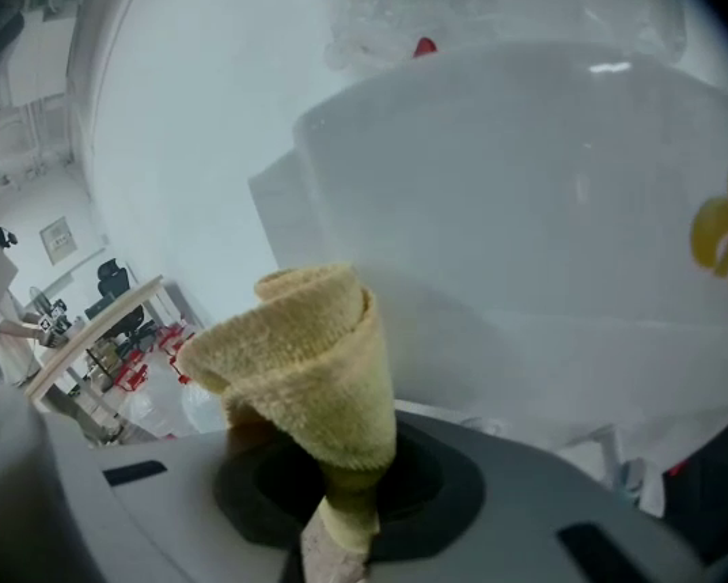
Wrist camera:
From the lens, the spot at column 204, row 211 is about 49.1 centimetres away.
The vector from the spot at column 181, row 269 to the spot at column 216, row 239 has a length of 47.2 centimetres.
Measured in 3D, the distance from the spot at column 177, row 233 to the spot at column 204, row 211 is 29.2 centimetres.
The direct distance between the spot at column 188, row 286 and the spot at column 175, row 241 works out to 25.4 centimetres.
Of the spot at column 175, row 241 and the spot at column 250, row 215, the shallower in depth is the spot at column 250, row 215.
